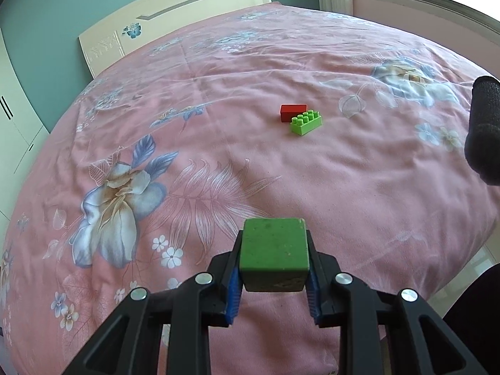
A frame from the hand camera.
<question>Is the gripper opening of 50 mm wide enough to fit around the green cube at (274, 256)?</question>
<answer>yes</answer>
<question>The plain red block at (288, 111) is staying where it is; to get the green cube at (274, 256) there, must it go farther from the camera or closer to it?</question>
<answer>farther</answer>
<question>Which way, up or down in the image, would the green cube at (274, 256) have to slide to end up at the green studded brick at (308, 121)?</question>
<answer>up</answer>
<question>Say whether the green cube at (274, 256) appears up or down from the plain red block at (288, 111) in the image.</question>
<answer>down</answer>
<question>relative to the camera, is the green studded brick at (308, 121) farther or closer than the green cube at (274, 256)?</question>
<answer>farther</answer>
